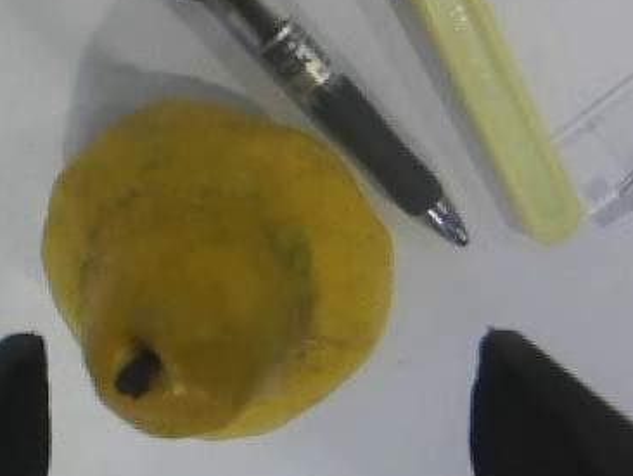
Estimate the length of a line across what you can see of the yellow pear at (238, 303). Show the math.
Physical size ≈ 7.1 cm
Edge pixels: (147, 105), (292, 420)
Size in the image = √((292 - 147)² + (420 - 105)²) = 347 px
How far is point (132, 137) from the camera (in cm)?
17.0
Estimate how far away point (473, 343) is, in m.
0.23
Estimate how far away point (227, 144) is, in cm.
16.6
